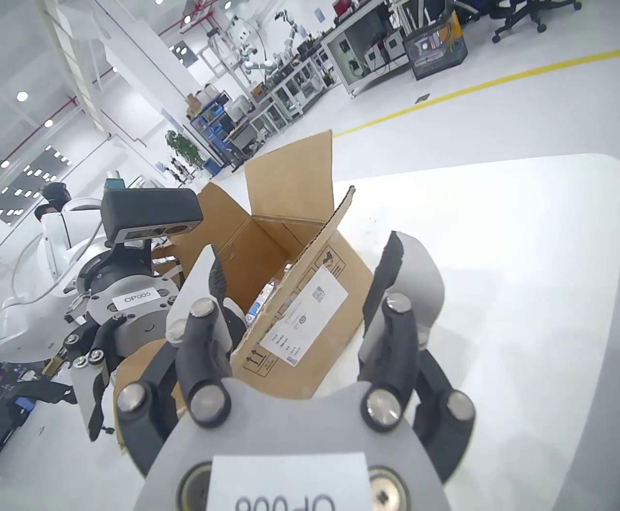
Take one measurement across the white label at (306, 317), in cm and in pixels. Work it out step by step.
Physical size ≈ 12.9 cm
Edges: (276, 356), (336, 279)
Size in the image = √((336 - 276)² + (356 - 279)²) = 98 px
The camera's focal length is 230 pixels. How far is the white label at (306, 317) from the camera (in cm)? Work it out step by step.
Distance = focal length × physical size / size in the image = 230 × 12.9 / 98 = 30.3 cm
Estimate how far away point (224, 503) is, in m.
0.044
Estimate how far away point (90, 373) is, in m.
0.151
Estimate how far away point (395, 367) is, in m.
0.069
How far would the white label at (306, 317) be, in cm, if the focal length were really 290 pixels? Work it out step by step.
Distance = focal length × physical size / size in the image = 290 × 12.9 / 98 = 38.2 cm
